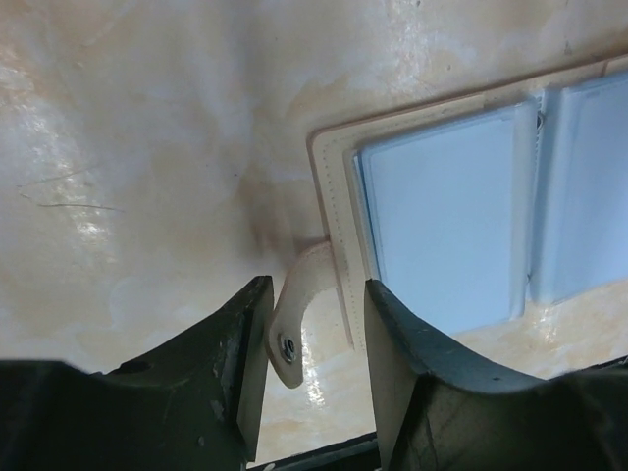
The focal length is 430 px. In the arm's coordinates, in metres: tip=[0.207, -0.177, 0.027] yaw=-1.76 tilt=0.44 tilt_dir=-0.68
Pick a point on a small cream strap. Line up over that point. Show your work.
Small cream strap: pixel (312, 275)
Going straight down, the gripper lands at: (307, 269)
Gap right in the image: about 0.002 m
Gap up in the image: about -0.003 m
Image right, in the arm's axes = (cos(yaw), sin(yaw)) = (cos(-1.76), sin(-1.76)) = (-0.188, -0.982)
Image up, in the arm's axes = (-sin(yaw), cos(yaw)) = (0.982, -0.188)
Move = gap right * image right + gap up * image up = 0.002 * (-0.188, -0.982) + (-0.003) * (0.982, -0.188) = (-0.003, -0.001) m
Goal = tip + move = (0.207, -0.177) + (-0.003, -0.001) = (0.204, -0.178) m
Length of the move = sqrt((-0.003)^2 + (-0.001)^2) = 0.003 m
Lined up before moving (within 0.02 m)? 0.003 < 0.02, so yes
